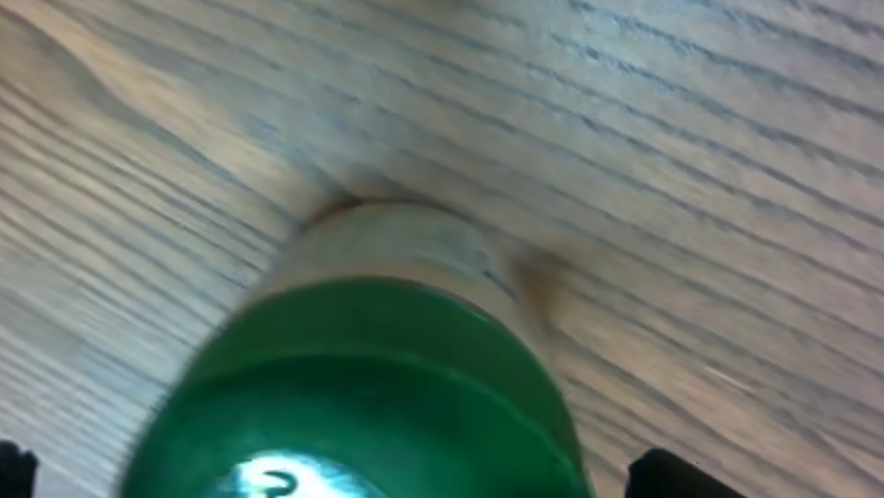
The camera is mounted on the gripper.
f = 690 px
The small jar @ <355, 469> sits 0.017 meters from the gripper's fingertips.
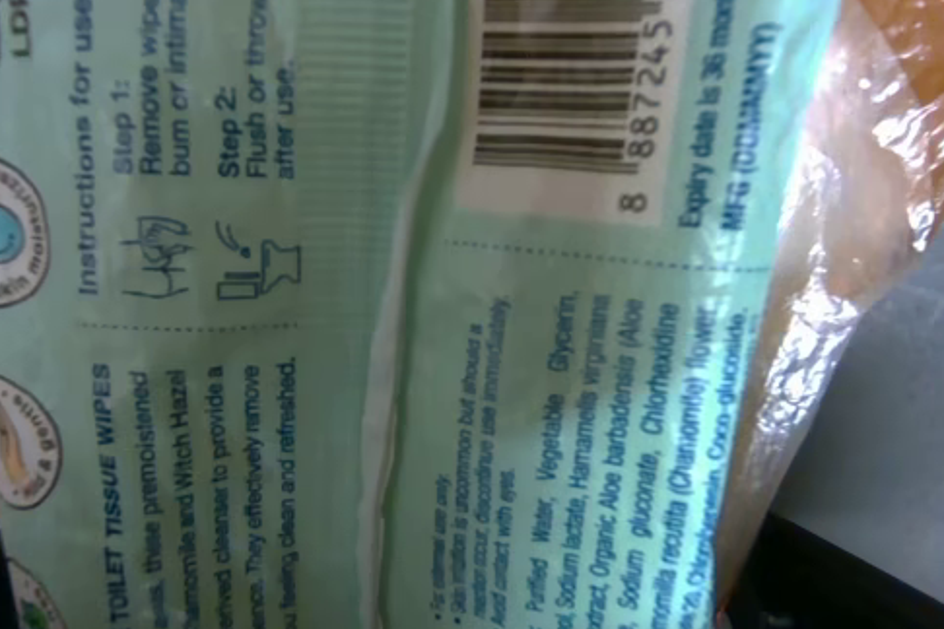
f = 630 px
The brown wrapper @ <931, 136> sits 0.081 meters from the gripper's fingertips.
